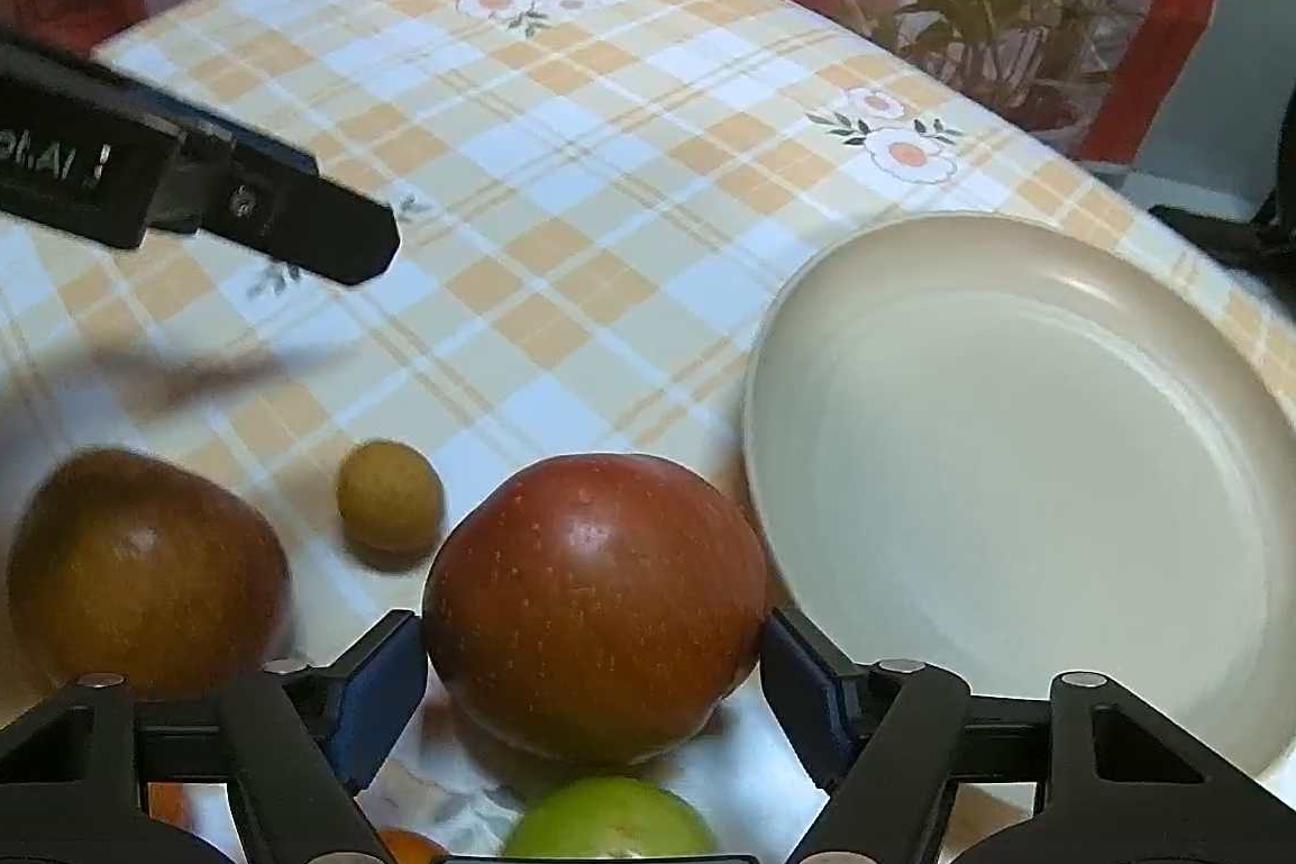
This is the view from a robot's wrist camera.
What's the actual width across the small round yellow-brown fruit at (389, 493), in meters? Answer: 0.026 m.
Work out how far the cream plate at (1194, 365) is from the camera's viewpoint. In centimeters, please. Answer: 23.3 cm.
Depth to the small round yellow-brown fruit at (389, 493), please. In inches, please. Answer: 7.7 in.
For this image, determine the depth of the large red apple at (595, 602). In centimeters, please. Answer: 12.4 cm.
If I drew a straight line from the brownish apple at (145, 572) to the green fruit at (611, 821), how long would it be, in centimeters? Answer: 9.8 cm.
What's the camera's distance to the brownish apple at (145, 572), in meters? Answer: 0.143 m.
